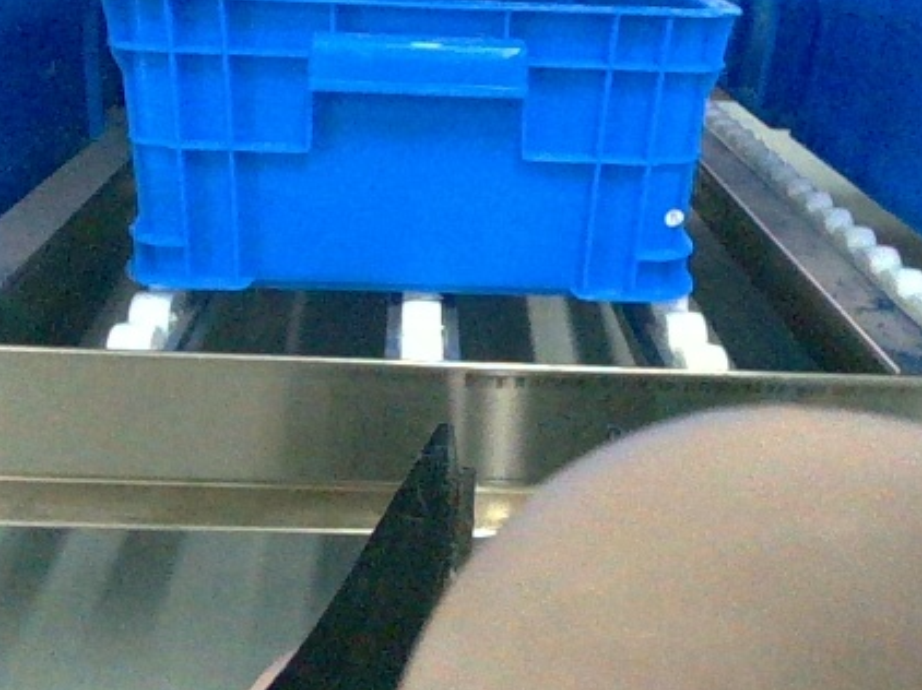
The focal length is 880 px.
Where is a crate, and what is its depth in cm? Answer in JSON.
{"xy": [387, 114], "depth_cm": 43.6}
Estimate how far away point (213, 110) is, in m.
0.43
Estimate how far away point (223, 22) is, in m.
0.41
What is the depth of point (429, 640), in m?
0.07
